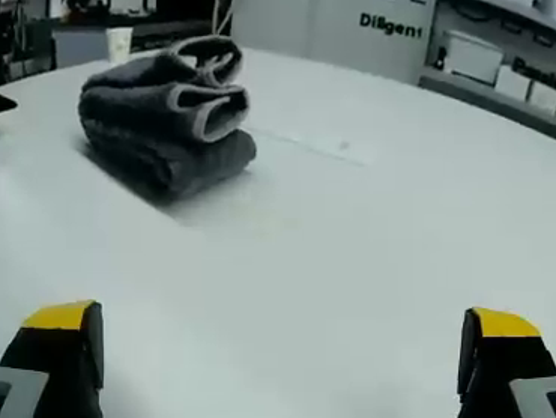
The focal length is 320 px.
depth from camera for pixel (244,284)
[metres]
Looks like 0.193 m.
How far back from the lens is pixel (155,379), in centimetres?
Looks like 13.2 cm.
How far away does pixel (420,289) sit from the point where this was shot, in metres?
About 0.201 m.
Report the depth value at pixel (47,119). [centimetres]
Its depth is about 36.1 cm.
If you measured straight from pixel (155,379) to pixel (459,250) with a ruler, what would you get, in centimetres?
My estimate is 24.1 cm.
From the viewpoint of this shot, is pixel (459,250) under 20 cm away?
No
